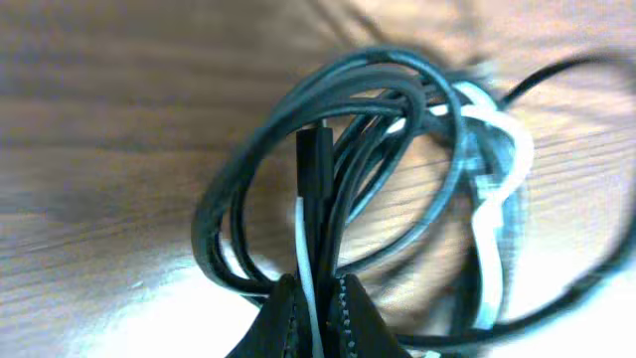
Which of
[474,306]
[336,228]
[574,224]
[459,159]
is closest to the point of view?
[336,228]

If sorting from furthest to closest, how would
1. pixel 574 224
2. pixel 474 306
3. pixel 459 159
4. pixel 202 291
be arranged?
pixel 574 224 > pixel 474 306 > pixel 459 159 > pixel 202 291

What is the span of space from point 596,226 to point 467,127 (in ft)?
0.500

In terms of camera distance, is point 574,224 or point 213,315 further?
point 574,224

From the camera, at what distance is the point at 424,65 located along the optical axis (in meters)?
0.124

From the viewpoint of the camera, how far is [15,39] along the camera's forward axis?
0.094 metres

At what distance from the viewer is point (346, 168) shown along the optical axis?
0.359 feet

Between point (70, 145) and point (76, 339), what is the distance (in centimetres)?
6.4

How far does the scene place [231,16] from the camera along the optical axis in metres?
0.117

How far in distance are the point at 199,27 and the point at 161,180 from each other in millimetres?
55

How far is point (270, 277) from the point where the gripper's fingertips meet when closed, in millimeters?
41

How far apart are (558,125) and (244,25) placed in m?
0.189

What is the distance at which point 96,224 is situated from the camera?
0.106 meters

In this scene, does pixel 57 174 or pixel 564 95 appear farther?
pixel 564 95

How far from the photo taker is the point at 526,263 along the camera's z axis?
19.2cm

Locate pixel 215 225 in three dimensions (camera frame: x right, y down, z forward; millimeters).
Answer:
(-37, 16, 112)

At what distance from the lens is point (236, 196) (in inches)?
4.45

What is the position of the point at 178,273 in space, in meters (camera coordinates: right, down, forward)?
(-0.052, 0.035, 0.117)

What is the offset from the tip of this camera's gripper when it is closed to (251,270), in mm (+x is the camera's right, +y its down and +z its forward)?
(-25, 1, 26)

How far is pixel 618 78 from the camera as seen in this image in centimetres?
21.2

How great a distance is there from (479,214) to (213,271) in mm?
130

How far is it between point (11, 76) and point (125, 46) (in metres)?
0.032

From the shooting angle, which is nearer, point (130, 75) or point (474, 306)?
point (130, 75)

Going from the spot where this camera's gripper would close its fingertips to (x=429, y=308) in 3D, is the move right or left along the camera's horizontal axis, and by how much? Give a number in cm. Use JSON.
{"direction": "right", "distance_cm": 5.7}

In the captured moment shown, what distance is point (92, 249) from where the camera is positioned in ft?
0.349

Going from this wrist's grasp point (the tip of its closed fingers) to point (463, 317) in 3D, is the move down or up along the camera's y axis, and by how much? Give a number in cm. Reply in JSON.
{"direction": "down", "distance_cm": 4.1}

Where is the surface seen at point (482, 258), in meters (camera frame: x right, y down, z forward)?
(0.086, 0.042, 0.170)
